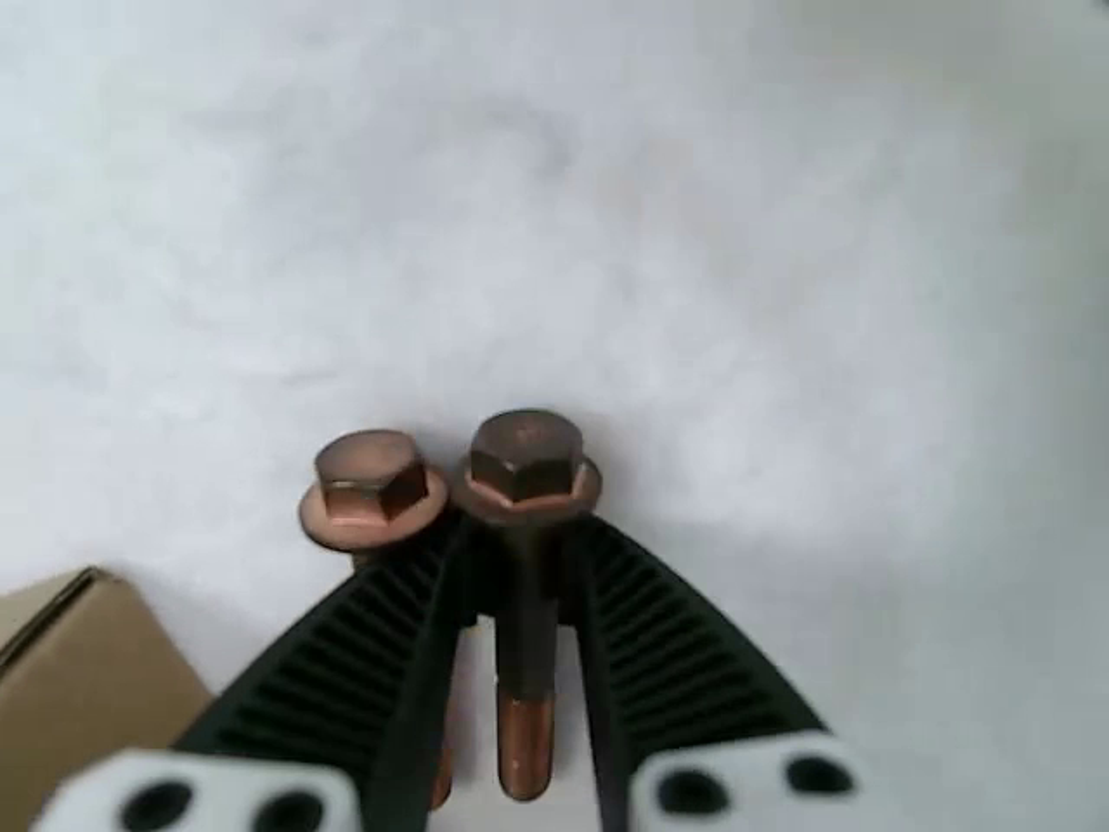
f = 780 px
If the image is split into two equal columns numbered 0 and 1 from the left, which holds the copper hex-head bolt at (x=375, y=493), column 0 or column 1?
Column 0

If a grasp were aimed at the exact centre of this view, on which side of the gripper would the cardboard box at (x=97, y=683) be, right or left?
Left

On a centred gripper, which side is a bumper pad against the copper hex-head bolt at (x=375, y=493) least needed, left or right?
Right

